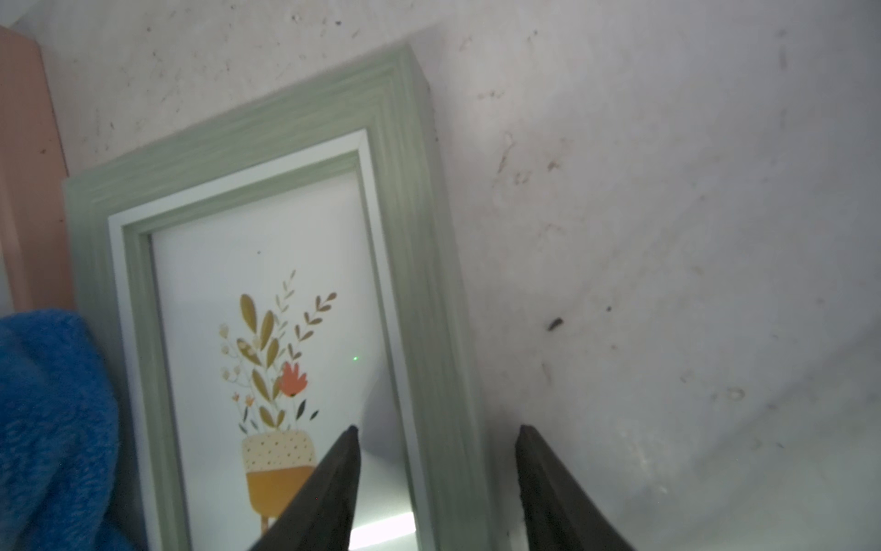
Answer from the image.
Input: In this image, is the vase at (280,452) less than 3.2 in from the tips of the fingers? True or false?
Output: true
